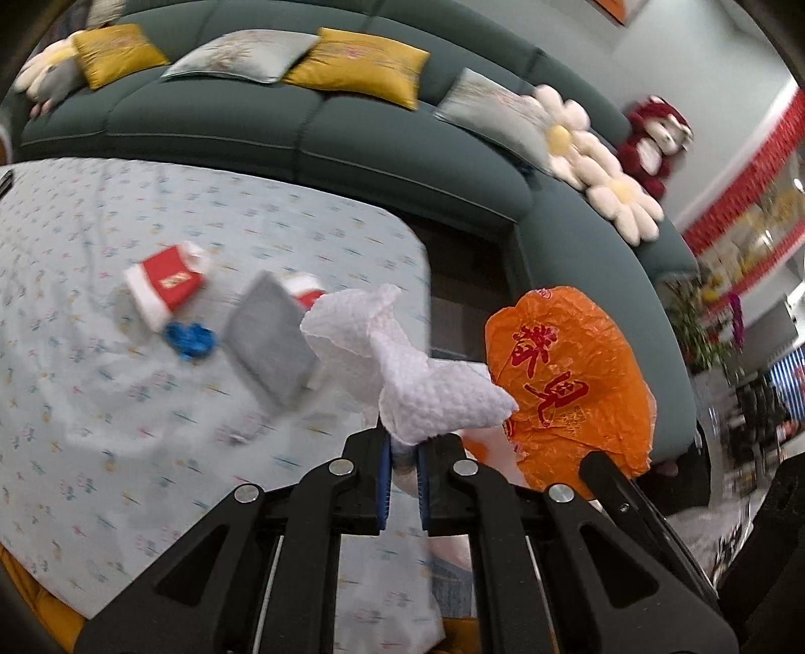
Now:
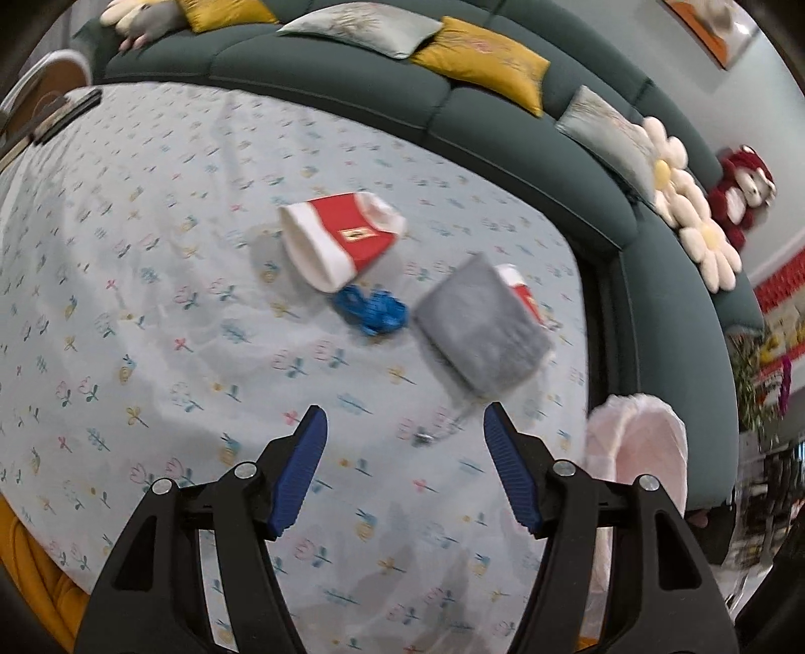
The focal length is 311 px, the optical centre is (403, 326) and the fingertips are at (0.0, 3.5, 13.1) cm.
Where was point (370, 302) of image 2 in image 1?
[185, 334]
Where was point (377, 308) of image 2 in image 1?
[189, 338]
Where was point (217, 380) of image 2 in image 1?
[98, 412]
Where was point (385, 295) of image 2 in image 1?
[196, 325]
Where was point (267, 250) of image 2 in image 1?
[124, 306]
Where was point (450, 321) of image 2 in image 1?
[245, 338]
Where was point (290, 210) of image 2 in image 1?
[125, 272]
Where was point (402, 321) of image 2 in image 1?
[210, 344]
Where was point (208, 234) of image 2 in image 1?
[86, 301]
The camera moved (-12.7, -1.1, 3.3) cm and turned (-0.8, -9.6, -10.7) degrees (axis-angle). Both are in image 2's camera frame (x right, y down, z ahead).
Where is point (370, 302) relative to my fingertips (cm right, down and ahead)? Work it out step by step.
In image 1: (185, 334)
Lens distortion: too large to triangulate
Estimated depth ≈ 21.8 cm
Right of the camera = (x − centre x) × depth / focal length = (370 − 403) × 21.8 / 311 = -2.3 cm
Down from the camera = (y − centre y) × depth / focal length = (302 − 326) × 21.8 / 311 = -1.7 cm
From the fingertips = (right, down, depth) − fingertips = (-2.3, -1.7, 21.8) − (0.0, 3.5, 13.1) = (-2.3, -5.2, 8.7) cm
Is that point where the fingertips would close? no
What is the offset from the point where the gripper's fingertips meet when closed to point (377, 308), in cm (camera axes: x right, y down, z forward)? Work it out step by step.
In image 1: (189, 338)
Lens distortion: too large to triangulate
Estimated depth ≈ 21.7 cm
Right of the camera = (x − centre x) × depth / focal length = (377 − 403) × 21.7 / 311 = -1.8 cm
Down from the camera = (y − centre y) × depth / focal length = (308 − 326) × 21.7 / 311 = -1.3 cm
From the fingertips = (right, down, depth) − fingertips = (-1.8, -1.3, 21.7) − (0.0, 3.5, 13.1) = (-1.8, -4.8, 8.6) cm
Is that point where the fingertips would close? no
